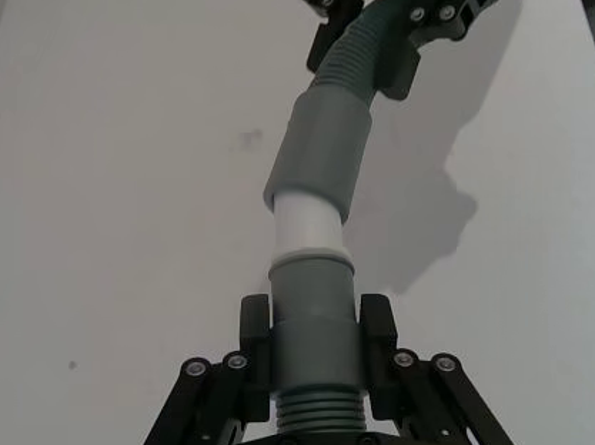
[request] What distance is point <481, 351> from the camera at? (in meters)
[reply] Around 0.277 m
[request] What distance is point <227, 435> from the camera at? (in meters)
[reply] Around 0.139 m
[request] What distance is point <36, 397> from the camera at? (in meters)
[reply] Around 0.349 m
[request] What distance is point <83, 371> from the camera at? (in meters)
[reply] Around 0.348 m
